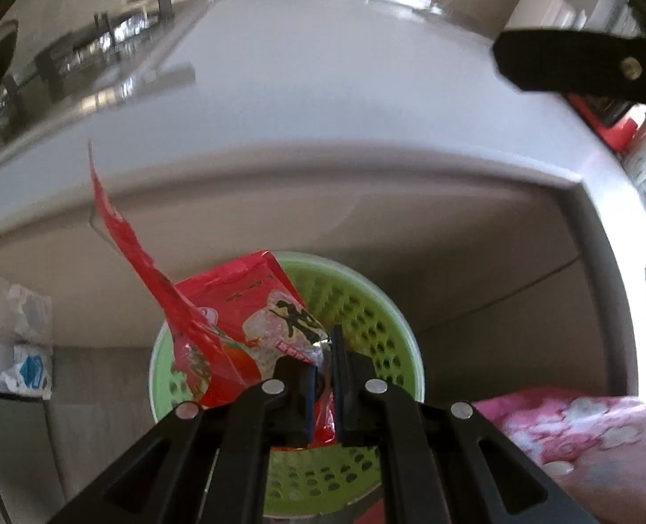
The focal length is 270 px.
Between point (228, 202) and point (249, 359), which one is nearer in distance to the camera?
point (249, 359)

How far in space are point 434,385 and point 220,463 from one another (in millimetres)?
645

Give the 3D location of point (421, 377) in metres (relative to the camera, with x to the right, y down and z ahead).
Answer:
(0.098, 0.115, 0.242)

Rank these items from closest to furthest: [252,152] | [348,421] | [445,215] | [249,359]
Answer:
[348,421] → [249,359] → [252,152] → [445,215]

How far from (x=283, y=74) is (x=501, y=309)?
422mm

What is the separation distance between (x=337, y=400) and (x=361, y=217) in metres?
0.183

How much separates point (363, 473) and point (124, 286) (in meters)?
0.371

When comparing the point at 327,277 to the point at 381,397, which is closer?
the point at 381,397

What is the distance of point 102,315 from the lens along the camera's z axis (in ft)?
1.288

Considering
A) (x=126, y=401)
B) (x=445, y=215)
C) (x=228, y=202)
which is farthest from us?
(x=126, y=401)

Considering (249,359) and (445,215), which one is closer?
(249,359)

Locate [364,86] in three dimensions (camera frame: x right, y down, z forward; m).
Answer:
(0.031, -0.130, 0.170)

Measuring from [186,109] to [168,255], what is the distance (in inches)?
5.92

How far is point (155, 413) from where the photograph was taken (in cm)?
19.0

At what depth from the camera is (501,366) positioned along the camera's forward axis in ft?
1.171

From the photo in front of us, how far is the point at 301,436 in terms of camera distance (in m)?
0.060

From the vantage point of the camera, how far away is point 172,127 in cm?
13.2

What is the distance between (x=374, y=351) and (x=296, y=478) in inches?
7.42

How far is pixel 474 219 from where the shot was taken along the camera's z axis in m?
0.267

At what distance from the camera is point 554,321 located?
25.7 cm

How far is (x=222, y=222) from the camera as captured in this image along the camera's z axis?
0.207 m

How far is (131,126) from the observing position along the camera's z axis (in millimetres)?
131

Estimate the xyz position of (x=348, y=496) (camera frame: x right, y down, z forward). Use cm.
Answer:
(2.5, 22.5, 18.8)
